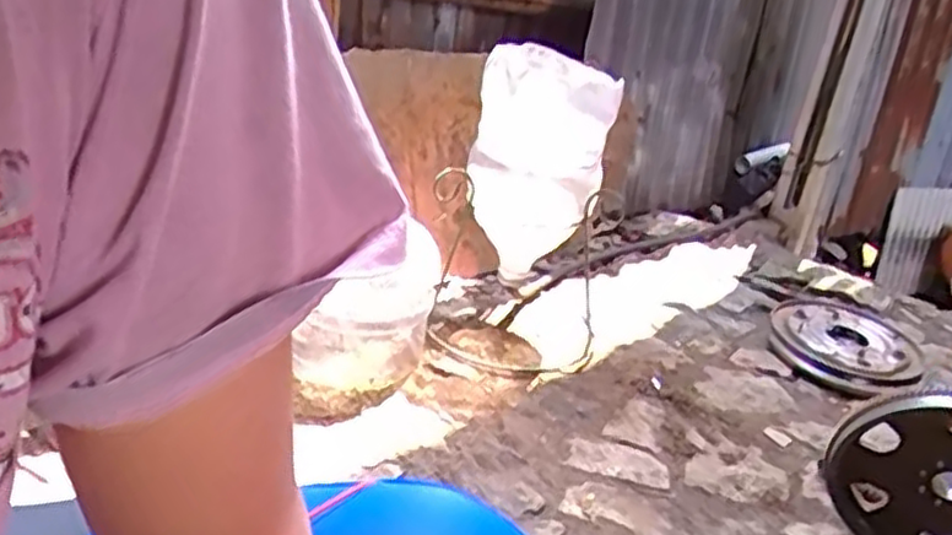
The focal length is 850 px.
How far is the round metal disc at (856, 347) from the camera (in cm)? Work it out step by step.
Opposite edges: (769, 323), (925, 371)
Real span ≈ 34.2 cm
Span in pixels = √((925 - 769)² + (371 - 323)²) = 163 px
Distance = focal length · real span / span in pixels = 850 · 34.2 / 163 = 178.3 cm
